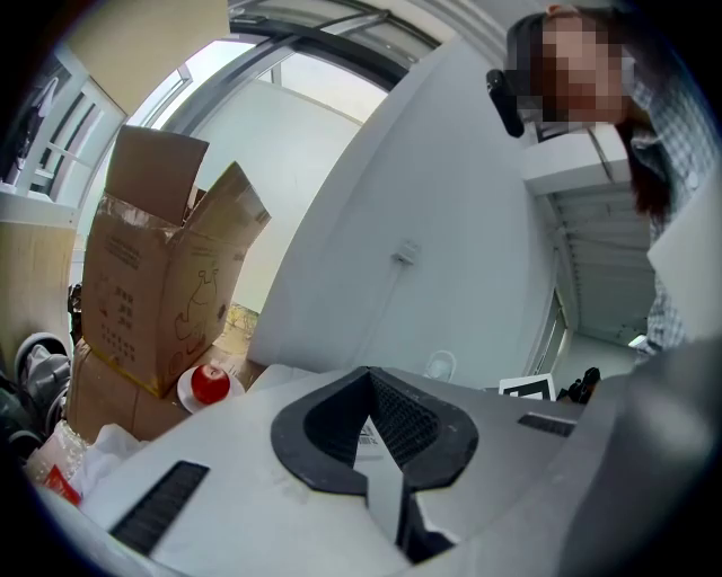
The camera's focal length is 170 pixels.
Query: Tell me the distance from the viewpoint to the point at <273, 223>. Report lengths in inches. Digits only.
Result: 27.8
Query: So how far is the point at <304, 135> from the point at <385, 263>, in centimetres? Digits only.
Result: 82.8
